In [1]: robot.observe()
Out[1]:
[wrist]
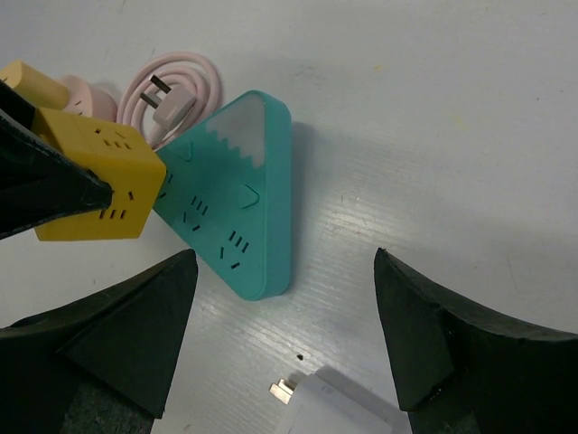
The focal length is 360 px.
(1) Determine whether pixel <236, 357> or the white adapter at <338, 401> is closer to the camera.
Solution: The white adapter at <338, 401>.
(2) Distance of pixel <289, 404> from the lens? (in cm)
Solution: 19.8cm.
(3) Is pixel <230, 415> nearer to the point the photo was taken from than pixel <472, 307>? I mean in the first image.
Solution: No.
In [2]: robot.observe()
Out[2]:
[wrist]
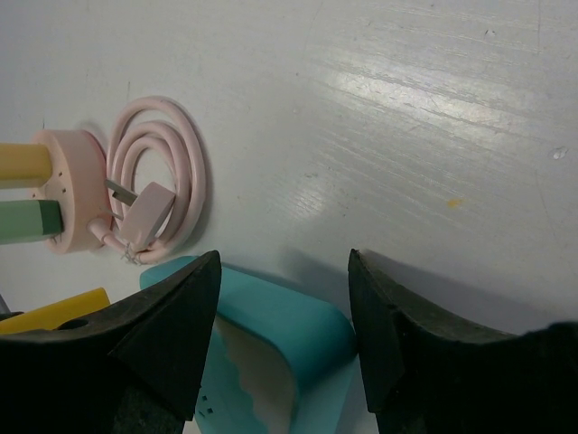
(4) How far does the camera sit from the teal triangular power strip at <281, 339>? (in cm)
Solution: 11.9cm.
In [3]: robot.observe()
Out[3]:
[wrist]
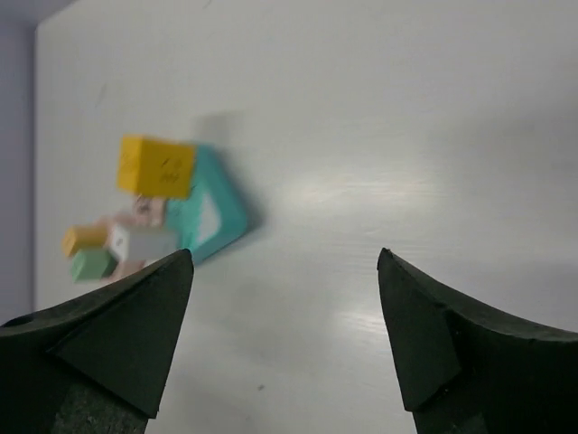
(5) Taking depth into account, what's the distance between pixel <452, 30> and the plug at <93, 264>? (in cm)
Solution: 46.4cm.
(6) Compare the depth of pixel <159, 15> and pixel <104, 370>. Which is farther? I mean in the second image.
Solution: Pixel <159, 15>.
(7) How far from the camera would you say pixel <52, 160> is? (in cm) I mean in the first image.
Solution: 16.5cm.
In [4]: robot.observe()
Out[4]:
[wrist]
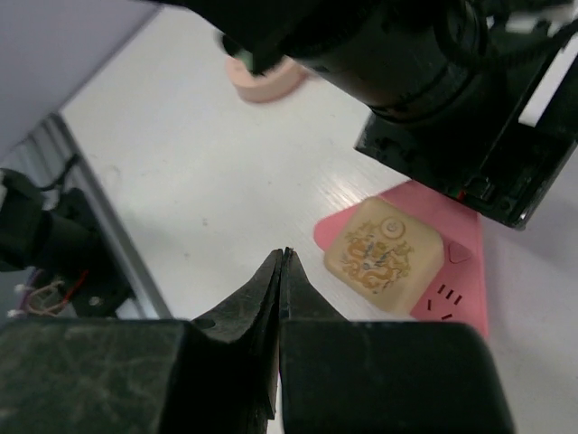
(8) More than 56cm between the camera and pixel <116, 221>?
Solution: No.
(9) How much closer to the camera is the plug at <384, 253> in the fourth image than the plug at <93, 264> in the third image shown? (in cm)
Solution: 23.3cm.
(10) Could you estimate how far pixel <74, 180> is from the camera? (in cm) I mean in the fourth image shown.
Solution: 50.0cm.
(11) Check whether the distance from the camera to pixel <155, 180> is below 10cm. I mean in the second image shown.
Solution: No.
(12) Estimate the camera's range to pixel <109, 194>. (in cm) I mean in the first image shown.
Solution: 19.8cm.
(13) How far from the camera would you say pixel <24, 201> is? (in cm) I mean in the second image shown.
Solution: 25.1cm.
